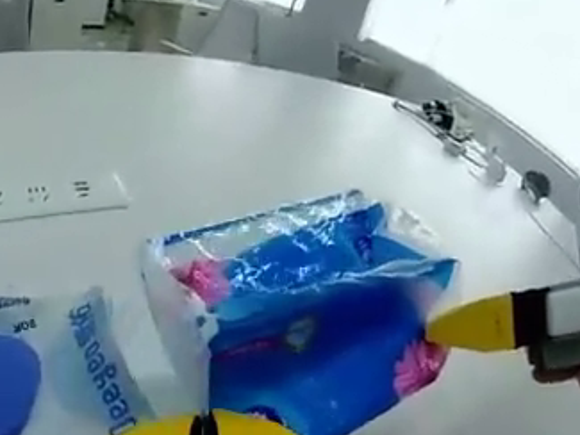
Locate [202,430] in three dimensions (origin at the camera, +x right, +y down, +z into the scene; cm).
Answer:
(-2.4, 6.5, 10.0)

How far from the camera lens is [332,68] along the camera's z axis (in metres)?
1.457

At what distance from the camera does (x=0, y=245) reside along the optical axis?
216 millimetres

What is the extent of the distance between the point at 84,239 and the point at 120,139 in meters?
0.185

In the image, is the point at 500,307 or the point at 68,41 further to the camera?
the point at 68,41

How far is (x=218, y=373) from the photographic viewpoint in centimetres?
11.3

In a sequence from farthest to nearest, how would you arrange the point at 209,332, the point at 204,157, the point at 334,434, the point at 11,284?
the point at 204,157 > the point at 11,284 > the point at 334,434 > the point at 209,332

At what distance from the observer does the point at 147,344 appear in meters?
0.208

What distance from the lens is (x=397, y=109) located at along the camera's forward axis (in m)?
1.225

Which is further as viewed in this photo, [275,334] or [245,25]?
[245,25]

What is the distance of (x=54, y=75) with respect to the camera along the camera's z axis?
517 mm

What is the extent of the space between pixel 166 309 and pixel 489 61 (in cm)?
239.1

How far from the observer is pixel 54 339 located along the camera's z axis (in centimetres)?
17.3

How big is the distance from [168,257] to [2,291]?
158mm

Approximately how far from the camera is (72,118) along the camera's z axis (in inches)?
16.10

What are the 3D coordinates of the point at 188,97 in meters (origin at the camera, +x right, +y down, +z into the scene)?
(-0.162, -0.204, 0.592)

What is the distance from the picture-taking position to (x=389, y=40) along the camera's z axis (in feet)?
7.726

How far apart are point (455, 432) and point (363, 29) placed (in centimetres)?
268.5

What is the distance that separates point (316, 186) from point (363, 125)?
42.4cm

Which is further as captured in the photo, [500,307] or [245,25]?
[245,25]

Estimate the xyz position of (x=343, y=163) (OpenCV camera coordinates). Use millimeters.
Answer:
(85, -84, 582)

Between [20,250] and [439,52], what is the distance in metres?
2.492

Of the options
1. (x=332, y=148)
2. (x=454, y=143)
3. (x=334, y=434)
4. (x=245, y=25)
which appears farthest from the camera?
(x=245, y=25)
